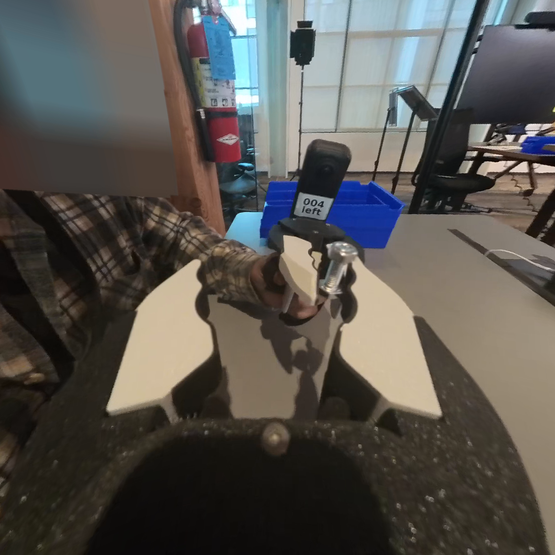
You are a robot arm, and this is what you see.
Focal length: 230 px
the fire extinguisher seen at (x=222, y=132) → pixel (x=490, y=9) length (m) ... 5.74
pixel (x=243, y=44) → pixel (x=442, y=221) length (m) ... 4.61
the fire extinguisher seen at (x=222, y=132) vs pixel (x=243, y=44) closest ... fire extinguisher seen at (x=222, y=132)
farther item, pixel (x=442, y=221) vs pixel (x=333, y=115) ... pixel (x=333, y=115)
